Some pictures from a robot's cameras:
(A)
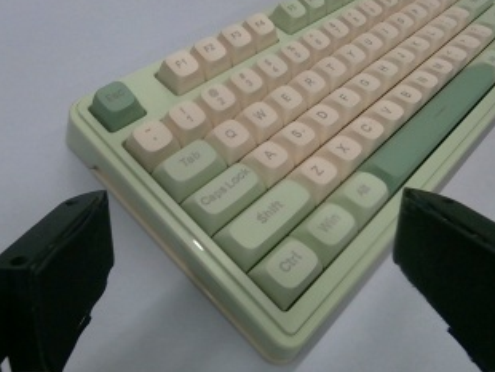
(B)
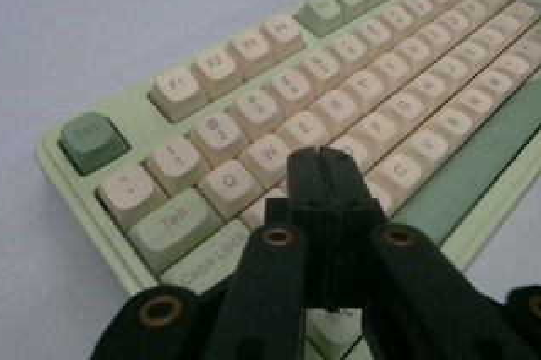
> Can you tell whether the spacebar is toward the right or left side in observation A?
right
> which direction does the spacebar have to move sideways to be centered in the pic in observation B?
left
